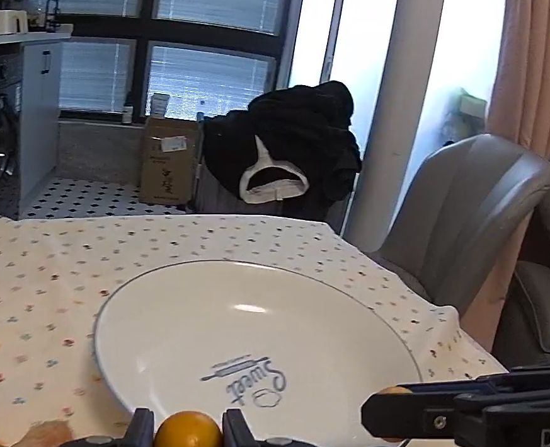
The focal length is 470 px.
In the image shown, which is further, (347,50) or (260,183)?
(347,50)

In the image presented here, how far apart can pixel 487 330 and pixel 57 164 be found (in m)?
2.437

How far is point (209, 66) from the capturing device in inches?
106.40

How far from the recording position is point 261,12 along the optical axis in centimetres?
259.2

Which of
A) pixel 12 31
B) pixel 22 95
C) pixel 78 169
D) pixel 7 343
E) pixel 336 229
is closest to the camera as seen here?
pixel 7 343

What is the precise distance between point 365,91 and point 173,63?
5.129 ft

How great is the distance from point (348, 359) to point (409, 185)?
3.625 feet

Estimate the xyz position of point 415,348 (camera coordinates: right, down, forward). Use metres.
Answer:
(0.119, 0.098, 0.367)

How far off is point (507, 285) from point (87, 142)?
7.641 feet

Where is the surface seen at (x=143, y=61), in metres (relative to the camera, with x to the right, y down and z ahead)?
(-0.731, -0.981, 2.592)

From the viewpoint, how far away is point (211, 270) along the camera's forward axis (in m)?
0.353

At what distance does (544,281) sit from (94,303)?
1.311 metres

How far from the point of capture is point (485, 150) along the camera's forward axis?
1.145 metres

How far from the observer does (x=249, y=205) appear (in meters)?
1.273

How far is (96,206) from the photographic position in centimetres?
233.2

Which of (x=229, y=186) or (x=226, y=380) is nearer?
(x=226, y=380)

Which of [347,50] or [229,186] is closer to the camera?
[229,186]

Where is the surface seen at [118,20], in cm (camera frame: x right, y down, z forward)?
(-84.9, -123.0, 247.9)

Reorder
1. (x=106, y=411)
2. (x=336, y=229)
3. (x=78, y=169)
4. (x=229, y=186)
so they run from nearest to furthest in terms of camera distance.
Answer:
(x=106, y=411) → (x=229, y=186) → (x=336, y=229) → (x=78, y=169)

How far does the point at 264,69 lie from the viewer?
2.741 m

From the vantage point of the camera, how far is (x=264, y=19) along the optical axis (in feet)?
8.546

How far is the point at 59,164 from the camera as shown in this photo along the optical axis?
2610 mm

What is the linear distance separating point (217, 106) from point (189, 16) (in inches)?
23.21
